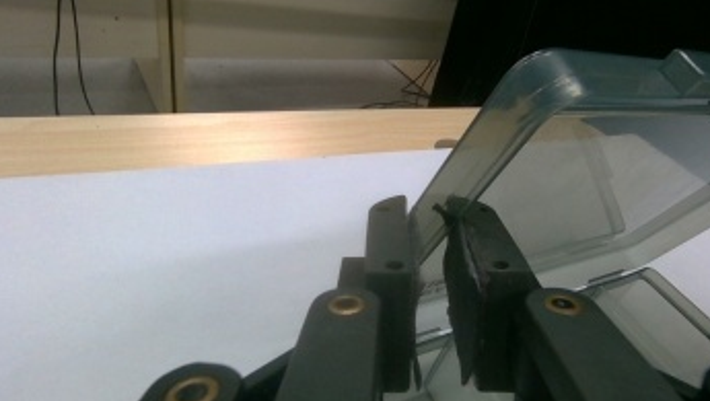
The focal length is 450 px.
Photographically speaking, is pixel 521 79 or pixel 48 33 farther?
pixel 48 33

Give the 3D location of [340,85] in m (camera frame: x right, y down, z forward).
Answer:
(-0.057, -0.481, 1.880)

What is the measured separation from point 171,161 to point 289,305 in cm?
16.2

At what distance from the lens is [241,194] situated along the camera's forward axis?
11.04 inches

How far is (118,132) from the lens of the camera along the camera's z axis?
33.8cm

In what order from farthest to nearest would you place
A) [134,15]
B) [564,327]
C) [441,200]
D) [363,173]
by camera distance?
[134,15]
[363,173]
[441,200]
[564,327]

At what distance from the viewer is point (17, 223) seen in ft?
0.752

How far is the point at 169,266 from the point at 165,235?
22 millimetres

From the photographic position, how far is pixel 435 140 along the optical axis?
0.437 m

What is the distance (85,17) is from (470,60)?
40.66 inches

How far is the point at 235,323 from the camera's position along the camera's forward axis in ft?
0.689

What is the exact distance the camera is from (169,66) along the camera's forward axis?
135.5 cm

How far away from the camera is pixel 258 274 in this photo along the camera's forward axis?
0.235m

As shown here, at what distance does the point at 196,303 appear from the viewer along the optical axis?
0.703 ft

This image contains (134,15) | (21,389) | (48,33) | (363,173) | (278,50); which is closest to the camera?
(21,389)

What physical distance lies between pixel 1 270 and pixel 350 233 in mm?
169

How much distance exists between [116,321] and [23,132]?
195 millimetres

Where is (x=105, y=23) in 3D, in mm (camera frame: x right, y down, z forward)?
(-643, -458, 1199)

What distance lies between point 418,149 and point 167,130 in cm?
21.4

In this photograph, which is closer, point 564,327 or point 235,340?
point 564,327

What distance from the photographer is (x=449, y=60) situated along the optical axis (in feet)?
4.317

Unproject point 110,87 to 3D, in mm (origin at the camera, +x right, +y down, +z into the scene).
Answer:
(-755, -350, 1430)
